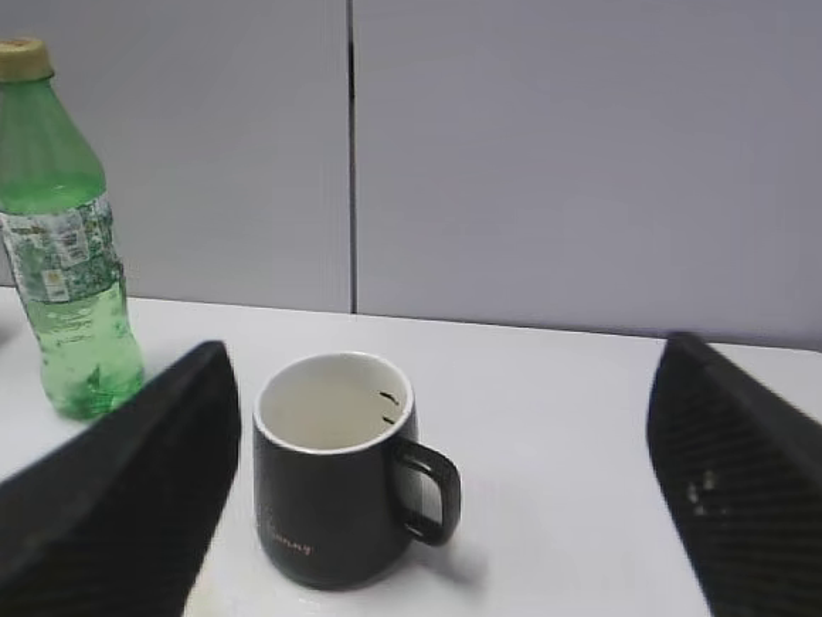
1. how much further does the gripper need to advance to be level with the squat black ceramic mug
Use a full sentence.
Measured along the approach axis, the fingertips are short of the squat black ceramic mug by 148 mm.
2. From the wrist camera, does the squat black ceramic mug show up left or right of the gripper? Use a full sentence.
With the gripper as reference, the squat black ceramic mug sits to the left.
3. What is the vertical displacement of the squat black ceramic mug from the gripper axis in the gripper's frame? Use a full sentence.
The TCP, moving up or down in the tool frame to center on the squat black ceramic mug, needs to go 145 mm down.
